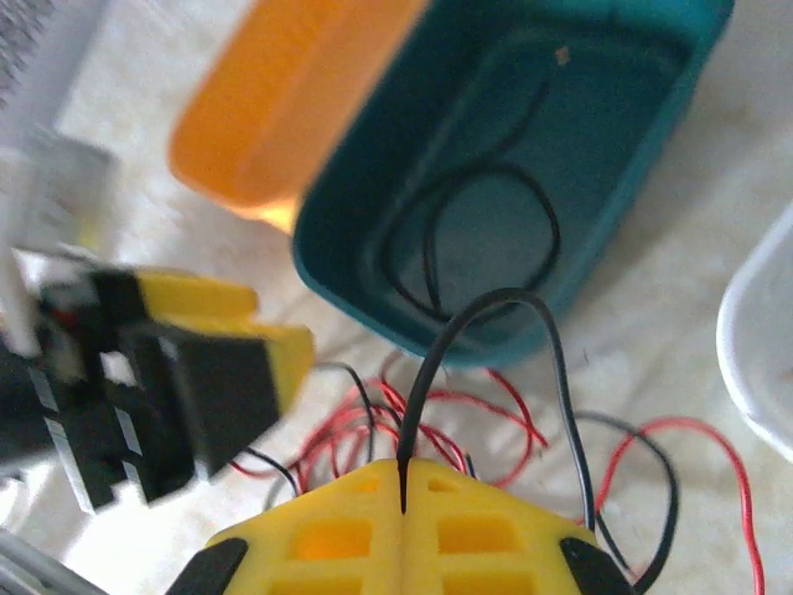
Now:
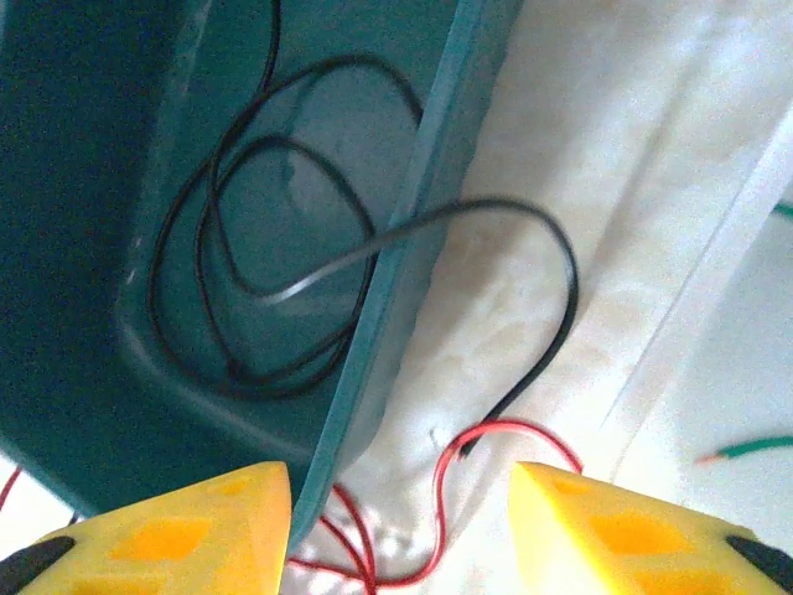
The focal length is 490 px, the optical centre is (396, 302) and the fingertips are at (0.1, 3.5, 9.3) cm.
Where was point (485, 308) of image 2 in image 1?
[636, 274]
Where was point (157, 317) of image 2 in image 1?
[387, 252]
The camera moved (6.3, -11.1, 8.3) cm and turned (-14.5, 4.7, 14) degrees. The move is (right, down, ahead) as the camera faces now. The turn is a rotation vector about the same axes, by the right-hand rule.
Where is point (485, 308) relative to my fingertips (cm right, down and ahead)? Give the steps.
Same point in image 1: (636, 274)
Lens distortion: small
Corrected for the turn = (636, 274) rotated by (14.5, -4.7, -14) degrees = (572, 94)
Disparity in y = 94 - 308 = -214 px
Pixels from centre = 94 - 302 = -208 px
Depth = (focal length * move down - pixels from centre * move ahead) / disparity = (490 * (-11.1) - (-208) * 8.3) / (-214) = (-5439 - (-1726.4)) / (-214) = -3712.6 / (-214) = 17.3 cm
Right of the camera = (x - centre x) * depth / focal length = (485 - 396) * 17.3 / 490 = 3.1 cm
Down from the camera = (y - centre y) * depth / focal length = (308 - 302) * 17.3 / 490 = 0.2 cm
From the fingertips = (right, down, depth) - fingertips = (3.1, 0.2, 17.3) - (0.1, 3.5, 9.3) = (3.0, -3.3, 8.0) cm
Would the fingertips close on that exact spot? no
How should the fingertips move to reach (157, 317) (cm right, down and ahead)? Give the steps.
Same point in image 1: (387, 252)
Lens distortion: small
Corrected for the turn = (387, 252) rotated by (14.5, -4.7, -14) degrees = (317, 130)
Disparity in y = 130 - 317 = -187 px
Pixels from centre = 130 - 302 = -172 px
Depth = (focal length * move down - pixels from centre * move ahead) / disparity = (490 * (-11.1) - (-172) * 8.3) / (-187) = (-5439 - (-1427.6)) / (-187) = -4011.4 / (-187) = 21.5 cm
Right of the camera = (x - centre x) * depth / focal length = (157 - 396) * 21.5 / 490 = -10.5 cm
Down from the camera = (y - centre y) * depth / focal length = (317 - 302) * 21.5 / 490 = 0.7 cm
From the fingertips = (right, down, depth) - fingertips = (-10.5, 0.7, 21.5) - (0.1, 3.5, 9.3) = (-10.6, -2.8, 12.2) cm
Would the fingertips close on that exact spot? no
